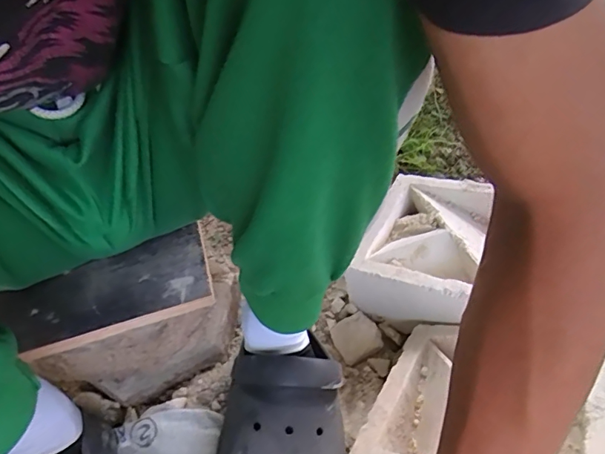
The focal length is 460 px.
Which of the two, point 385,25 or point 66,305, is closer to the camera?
point 385,25

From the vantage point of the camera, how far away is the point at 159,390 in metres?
0.512

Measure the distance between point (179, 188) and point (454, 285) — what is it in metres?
0.306

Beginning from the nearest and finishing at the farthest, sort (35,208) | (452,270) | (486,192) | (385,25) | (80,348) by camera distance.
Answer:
(385,25) < (35,208) < (80,348) < (452,270) < (486,192)

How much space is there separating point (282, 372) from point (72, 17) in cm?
31.6

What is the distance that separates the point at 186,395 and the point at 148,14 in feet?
1.266

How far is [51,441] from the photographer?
388 millimetres

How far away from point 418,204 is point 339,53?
46.8cm

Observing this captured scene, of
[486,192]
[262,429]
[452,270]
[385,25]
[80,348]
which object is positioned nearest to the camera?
[385,25]

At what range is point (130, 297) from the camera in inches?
18.67

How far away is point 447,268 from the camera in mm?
536

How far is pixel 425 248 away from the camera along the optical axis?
1.863ft

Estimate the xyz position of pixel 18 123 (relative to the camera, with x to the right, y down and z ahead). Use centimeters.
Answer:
(-20.9, -7.6, 34.0)

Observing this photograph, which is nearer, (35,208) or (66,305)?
(35,208)

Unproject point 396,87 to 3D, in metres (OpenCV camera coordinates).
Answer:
(0.045, -0.067, 0.220)

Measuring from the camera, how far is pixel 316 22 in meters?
0.178

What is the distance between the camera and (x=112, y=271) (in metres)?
0.507

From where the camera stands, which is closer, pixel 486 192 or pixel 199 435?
pixel 199 435

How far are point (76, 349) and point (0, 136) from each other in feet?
0.750

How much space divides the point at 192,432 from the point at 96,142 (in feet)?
0.993

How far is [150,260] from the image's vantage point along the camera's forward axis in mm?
517

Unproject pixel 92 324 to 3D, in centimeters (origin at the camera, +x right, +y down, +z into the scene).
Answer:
(-20.7, 9.6, 45.4)

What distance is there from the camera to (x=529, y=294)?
0.215 m
